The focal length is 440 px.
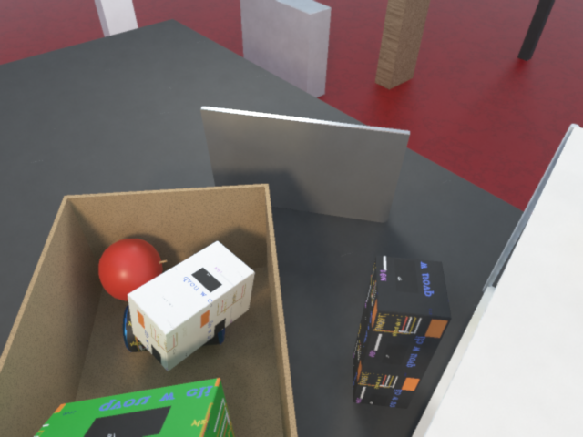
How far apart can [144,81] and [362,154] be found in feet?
2.382

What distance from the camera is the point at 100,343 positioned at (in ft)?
1.939

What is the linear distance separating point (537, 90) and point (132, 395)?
2.769 metres

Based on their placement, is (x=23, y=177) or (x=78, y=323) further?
(x=23, y=177)

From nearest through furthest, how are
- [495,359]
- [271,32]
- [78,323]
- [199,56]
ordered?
[495,359], [78,323], [199,56], [271,32]

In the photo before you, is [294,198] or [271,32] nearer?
[294,198]

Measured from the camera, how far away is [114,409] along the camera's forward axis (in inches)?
15.11

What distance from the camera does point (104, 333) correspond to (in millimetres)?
602

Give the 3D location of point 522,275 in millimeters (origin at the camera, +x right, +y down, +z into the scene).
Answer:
(168, 41, 317)

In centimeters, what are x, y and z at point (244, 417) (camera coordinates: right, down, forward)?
(-5.6, 24.0, 52.4)

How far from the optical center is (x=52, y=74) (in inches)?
45.34

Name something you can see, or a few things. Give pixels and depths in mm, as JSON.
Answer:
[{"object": "laptop", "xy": [307, 161], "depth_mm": 694}, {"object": "box", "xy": [190, 303], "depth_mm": 466}]

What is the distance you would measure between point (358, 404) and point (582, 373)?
0.323 metres

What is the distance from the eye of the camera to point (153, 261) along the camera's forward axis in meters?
0.570

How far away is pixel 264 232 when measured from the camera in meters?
0.636

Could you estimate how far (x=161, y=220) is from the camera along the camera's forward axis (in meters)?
0.597

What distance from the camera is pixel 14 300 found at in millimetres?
642

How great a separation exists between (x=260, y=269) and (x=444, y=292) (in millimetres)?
335
